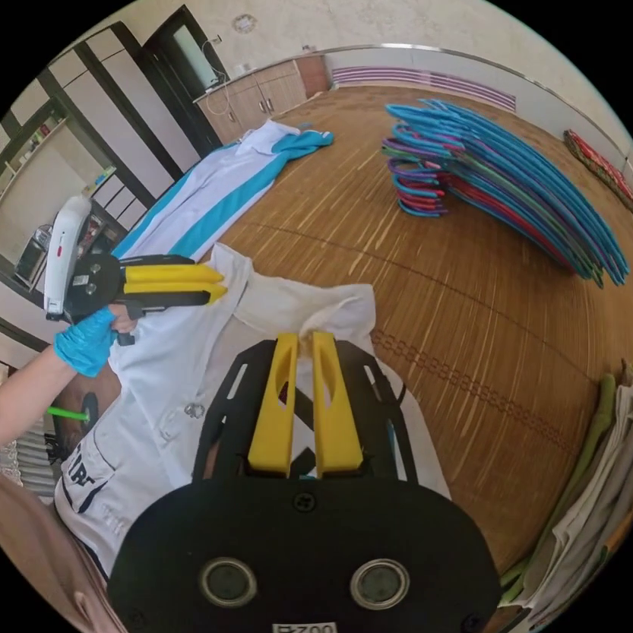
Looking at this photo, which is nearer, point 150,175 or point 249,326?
point 249,326

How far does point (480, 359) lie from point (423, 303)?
0.098 meters

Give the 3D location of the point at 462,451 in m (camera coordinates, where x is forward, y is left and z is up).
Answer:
(0.166, -0.159, -0.138)

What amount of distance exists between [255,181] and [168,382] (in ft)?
1.635

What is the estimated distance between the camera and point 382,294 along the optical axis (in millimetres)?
265

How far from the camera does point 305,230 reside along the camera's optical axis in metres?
0.348

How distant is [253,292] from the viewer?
0.969 ft

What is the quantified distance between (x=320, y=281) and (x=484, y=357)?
0.764 ft

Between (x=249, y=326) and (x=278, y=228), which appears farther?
(x=278, y=228)

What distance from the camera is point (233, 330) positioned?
281 millimetres

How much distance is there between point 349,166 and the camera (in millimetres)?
427

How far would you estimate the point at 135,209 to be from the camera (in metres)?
2.056

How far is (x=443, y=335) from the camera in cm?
22.6

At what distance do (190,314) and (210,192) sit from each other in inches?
17.48

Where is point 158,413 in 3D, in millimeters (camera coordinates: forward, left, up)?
(243, 238, -141)

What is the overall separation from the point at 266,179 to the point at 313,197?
0.555ft

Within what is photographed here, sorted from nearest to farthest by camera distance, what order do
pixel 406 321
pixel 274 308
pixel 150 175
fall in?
pixel 406 321, pixel 274 308, pixel 150 175

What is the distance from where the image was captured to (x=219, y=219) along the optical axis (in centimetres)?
43.7

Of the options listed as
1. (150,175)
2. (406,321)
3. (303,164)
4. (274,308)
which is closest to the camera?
(406,321)

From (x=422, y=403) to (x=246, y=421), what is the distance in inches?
7.85

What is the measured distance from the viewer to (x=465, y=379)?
199 millimetres

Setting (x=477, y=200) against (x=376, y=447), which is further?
(x=477, y=200)

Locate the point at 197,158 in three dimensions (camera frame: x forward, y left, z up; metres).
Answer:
(2.440, 1.756, 2.458)
